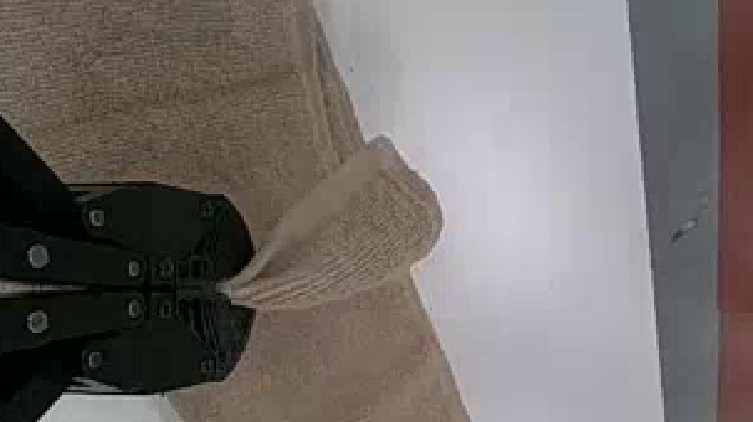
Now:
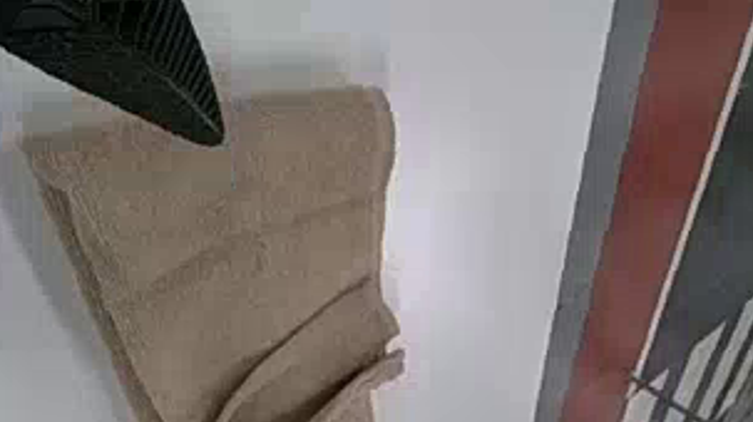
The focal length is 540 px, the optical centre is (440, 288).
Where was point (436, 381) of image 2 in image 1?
[504, 276]
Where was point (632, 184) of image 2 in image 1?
[738, 87]
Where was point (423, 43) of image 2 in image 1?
out of view
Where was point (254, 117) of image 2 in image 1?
out of view
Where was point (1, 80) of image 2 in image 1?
out of view
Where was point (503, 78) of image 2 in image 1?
out of view
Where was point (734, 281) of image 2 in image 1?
out of view
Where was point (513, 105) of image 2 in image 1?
out of view
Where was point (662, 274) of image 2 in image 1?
out of view
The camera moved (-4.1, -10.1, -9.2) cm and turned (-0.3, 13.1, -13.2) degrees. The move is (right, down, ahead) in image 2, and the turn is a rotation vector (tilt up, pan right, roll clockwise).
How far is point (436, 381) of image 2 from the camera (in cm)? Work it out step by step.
In image 1: (504, 276)
Lens distortion: small
With the camera's turn undone = (504, 276) rotated by (0.3, -13.1, 13.2) degrees = (382, 274)
Parallax in y = 274 - 381 = -107 px
Pixels from centre = 274 - 288 = -14 px
Depth = (focal length * move down - pixels from centre * move ahead) / parallax = (540 * (-10.1) - (-14) * (-9.2)) / (-107) = (-5454 - 128.8) / (-107) = -5582.8 / (-107) = 52.2 cm
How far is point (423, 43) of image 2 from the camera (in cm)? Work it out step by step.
In image 1: out of view, so can't triangulate
Estimated depth: about 33.7 cm
